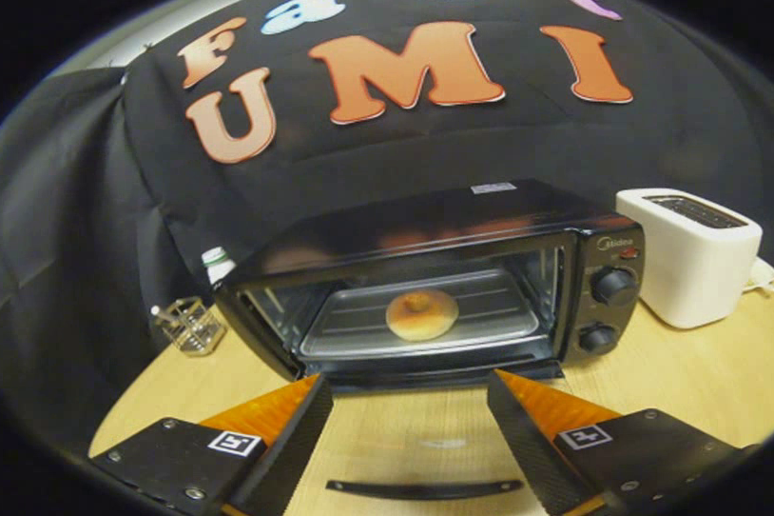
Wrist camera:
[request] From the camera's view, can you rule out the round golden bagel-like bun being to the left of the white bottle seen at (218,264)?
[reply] yes
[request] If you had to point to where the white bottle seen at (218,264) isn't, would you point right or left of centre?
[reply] right
